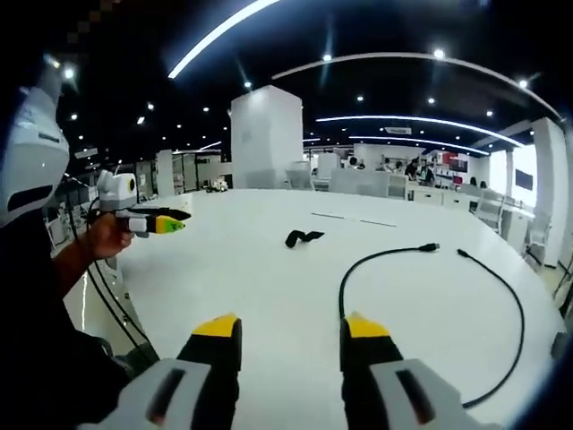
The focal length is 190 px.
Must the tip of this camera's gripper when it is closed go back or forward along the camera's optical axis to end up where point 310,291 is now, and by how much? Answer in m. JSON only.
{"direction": "forward", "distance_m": 0.106}

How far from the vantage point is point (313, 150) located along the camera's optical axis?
552.0 cm

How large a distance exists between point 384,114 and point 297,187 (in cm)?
359.1

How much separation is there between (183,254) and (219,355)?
13.19 inches

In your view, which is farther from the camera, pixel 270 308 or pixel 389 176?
pixel 389 176

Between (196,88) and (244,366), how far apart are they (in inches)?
154.06

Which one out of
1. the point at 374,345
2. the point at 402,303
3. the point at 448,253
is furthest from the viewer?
the point at 448,253

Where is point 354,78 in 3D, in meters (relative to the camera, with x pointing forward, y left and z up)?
(2.546, -1.243, 2.791)

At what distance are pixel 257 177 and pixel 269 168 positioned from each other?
11.34 inches

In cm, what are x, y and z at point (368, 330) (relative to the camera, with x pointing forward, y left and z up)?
(8.2, -4.2, -5.5)

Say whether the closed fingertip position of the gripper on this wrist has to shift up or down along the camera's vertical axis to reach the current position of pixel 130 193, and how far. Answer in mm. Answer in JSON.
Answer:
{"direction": "up", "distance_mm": 116}

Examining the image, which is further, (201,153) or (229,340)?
(201,153)

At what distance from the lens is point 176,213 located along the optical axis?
12.56 inches

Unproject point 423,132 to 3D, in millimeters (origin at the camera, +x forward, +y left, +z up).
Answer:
(4438, -4480, 3141)

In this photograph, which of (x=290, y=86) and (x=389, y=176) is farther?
(x=290, y=86)

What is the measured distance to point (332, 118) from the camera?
4.648 m

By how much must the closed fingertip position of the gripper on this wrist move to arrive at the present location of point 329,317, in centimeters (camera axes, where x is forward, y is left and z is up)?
(5.8, -3.4, -4.4)

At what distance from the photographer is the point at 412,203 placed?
0.818 metres

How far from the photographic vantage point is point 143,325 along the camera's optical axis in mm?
150

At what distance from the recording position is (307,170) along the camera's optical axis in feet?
8.933

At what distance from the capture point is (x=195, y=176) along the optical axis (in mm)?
5918

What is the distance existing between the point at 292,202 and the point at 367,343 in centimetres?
82.3

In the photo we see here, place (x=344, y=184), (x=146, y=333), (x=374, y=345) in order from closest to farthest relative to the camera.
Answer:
1. (x=374, y=345)
2. (x=146, y=333)
3. (x=344, y=184)

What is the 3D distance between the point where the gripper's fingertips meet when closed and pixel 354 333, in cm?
5.2

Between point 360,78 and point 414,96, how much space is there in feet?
4.565

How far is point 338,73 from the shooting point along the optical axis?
8.014 ft

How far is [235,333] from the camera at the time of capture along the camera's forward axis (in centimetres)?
8.4
